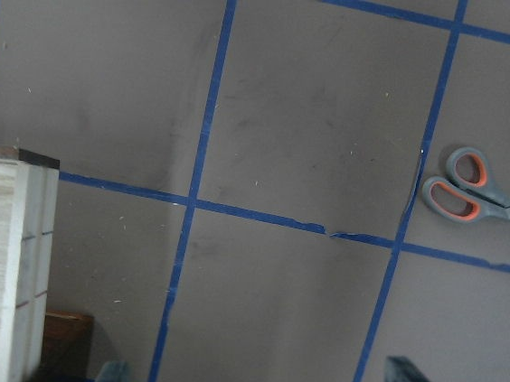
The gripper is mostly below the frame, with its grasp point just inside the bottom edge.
Counting only the direction the gripper points, the handle seen at x=485, y=187 is ahead of the jaw tips by 32 cm.
To point right at the handle seen at x=485, y=187, I need to shift 28 cm to the right and 6 cm up.
